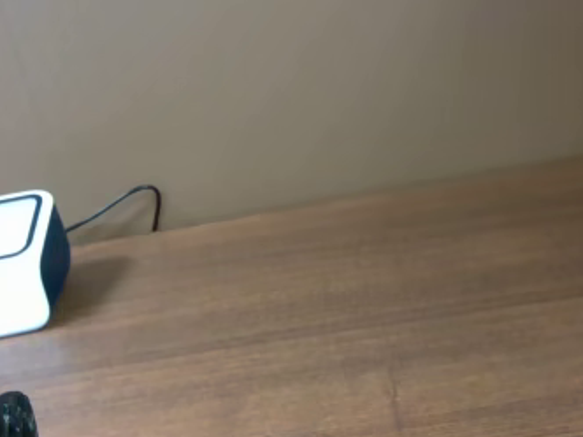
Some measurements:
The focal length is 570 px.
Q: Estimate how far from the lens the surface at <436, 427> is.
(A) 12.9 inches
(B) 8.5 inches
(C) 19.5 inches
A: A
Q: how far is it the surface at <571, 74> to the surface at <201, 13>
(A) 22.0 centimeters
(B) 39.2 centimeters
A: B
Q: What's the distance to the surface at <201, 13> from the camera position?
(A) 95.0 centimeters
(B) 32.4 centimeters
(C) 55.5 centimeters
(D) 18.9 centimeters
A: C
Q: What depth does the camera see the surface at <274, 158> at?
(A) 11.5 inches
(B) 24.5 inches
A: B
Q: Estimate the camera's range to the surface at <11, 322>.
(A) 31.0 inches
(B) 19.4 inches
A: B
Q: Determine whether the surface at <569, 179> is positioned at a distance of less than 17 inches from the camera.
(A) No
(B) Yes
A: A
